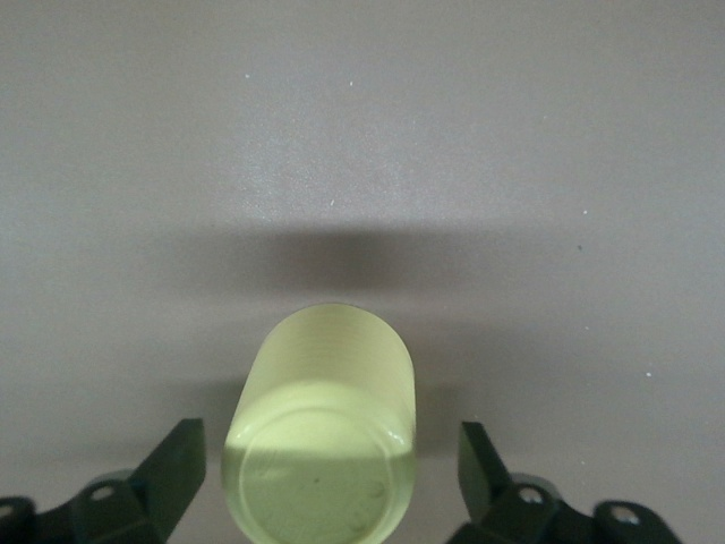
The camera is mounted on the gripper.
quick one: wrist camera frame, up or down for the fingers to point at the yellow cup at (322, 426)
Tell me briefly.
Up, as the camera sees it.
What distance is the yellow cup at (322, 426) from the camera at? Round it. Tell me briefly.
Roughly 5 inches.
